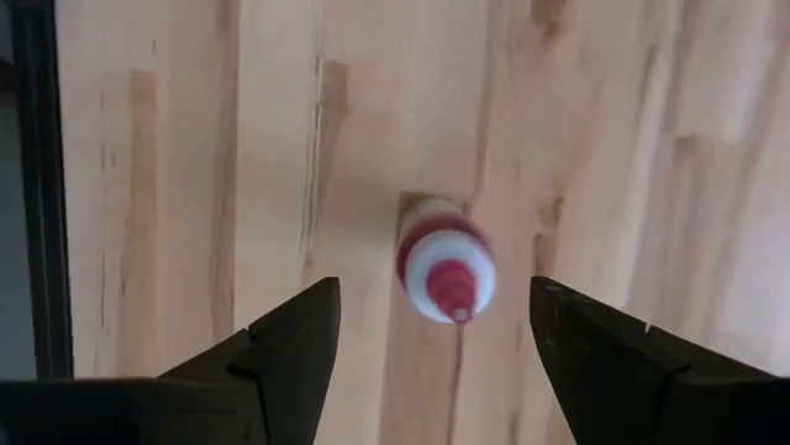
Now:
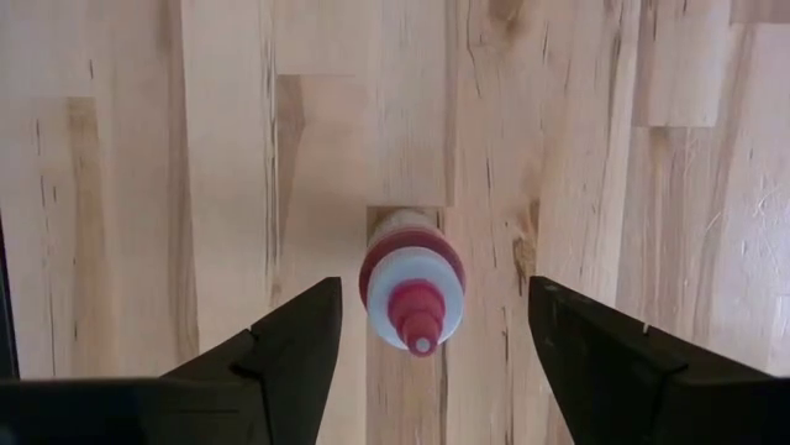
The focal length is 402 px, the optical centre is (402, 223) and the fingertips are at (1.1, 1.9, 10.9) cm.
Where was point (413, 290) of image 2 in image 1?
[451, 268]
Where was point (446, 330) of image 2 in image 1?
[479, 304]
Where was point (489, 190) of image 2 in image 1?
[516, 185]
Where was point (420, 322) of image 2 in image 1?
[457, 294]
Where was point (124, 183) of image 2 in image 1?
[176, 152]
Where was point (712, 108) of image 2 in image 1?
[740, 123]
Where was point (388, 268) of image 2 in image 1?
[427, 247]
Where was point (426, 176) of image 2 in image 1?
[458, 167]
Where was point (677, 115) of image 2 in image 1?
[704, 127]
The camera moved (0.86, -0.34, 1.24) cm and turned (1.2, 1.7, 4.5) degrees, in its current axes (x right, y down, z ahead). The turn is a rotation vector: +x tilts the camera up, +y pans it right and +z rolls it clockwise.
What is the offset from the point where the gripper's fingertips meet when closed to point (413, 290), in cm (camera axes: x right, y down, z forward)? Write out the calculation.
Match in image 1: (451, 268)
Lens distortion: small
Without the rotation = (451, 268) rotated by (-1.2, -1.7, -4.5) degrees = (443, 273)
Disparity in x = 443 − 413 = 30 px
Pixels from centre = 443 − 402 = 41 px
Depth = (focal length × move right − pixels from centre × move ahead) / disparity = (402 × 0.86 − 41 × 1.24) / 30 = (345.72 − 50.84) / 30 = 294.88 / 30 = 9.8 cm
Right of the camera = (x − centre x) × depth / focal length = (413 − 402) × 9.8 / 402 = 0.3 cm
Down from the camera = (y − centre y) × depth / focal length = (290 − 223) × 9.8 / 402 = 1.6 cm
From the fingertips = (right, down, depth) − fingertips = (0.3, 1.6, 9.8) − (1.1, 1.9, 10.9) = (-0.8, -0.3, -1.1) cm
If I closed now, would that point be between the fingertips? yes
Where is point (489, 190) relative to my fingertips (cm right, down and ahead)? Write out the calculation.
Match in image 1: (516, 185)
Lens distortion: small
Without the rotation = (516, 185) rotated by (-1.2, -1.7, -4.5) degrees = (500, 185)
Disparity in x = 500 − 489 = 11 px
Pixels from centre = 500 − 402 = 98 px
Depth = (focal length × move right − pixels from centre × move ahead) / disparity = (402 × 0.86 − 98 × 1.24) / 11 = (345.72 − 121.52) / 11 = 224.2 / 11 = 20.4 cm
Right of the camera = (x − centre x) × depth / focal length = (489 − 402) × 20.4 / 402 = 4.4 cm
Down from the camera = (y − centre y) × depth / focal length = (190 − 223) × 20.4 / 402 = -1.7 cm
From the fingertips = (right, down, depth) − fingertips = (4.4, -1.7, 20.4) − (1.1, 1.9, 10.9) = (3.3, -3.6, 9.5) cm
If I closed now, would that point be between the fingertips? no
